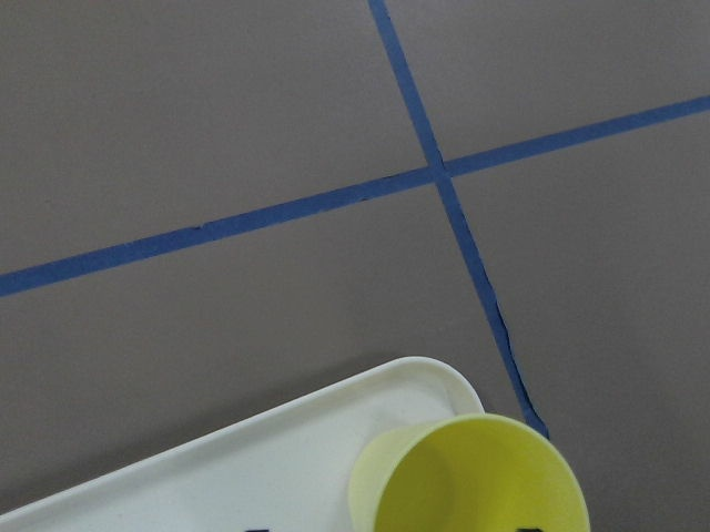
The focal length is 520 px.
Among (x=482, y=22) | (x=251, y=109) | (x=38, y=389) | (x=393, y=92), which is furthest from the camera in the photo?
(x=482, y=22)

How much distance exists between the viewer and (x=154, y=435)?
0.229 meters

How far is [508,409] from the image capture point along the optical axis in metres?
0.267

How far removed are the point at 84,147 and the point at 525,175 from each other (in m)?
0.236

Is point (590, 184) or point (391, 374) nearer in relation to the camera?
point (391, 374)

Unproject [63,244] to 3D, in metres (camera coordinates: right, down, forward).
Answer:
(-0.136, -0.011, 0.240)

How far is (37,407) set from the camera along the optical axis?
22.2 cm

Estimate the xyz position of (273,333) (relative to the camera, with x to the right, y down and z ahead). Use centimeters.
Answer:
(-4.0, 3.1, 25.0)

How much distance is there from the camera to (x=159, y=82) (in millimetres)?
267

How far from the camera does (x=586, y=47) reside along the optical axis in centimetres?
33.2

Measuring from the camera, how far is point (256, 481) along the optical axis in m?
0.232

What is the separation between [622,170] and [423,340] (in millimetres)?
169

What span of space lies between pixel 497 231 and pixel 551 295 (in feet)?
0.153

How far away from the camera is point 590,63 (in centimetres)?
33.0

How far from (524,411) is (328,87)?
20.4 centimetres

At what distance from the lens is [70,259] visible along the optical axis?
0.239 meters

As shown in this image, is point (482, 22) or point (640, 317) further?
point (482, 22)

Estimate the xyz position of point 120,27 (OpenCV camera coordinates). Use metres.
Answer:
(-0.123, -0.127, 0.269)

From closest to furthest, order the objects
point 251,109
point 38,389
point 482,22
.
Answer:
1. point 38,389
2. point 251,109
3. point 482,22

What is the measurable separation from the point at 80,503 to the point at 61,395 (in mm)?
46

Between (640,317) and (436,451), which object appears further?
(640,317)

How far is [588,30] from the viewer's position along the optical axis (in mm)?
336

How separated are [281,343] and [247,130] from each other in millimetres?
113
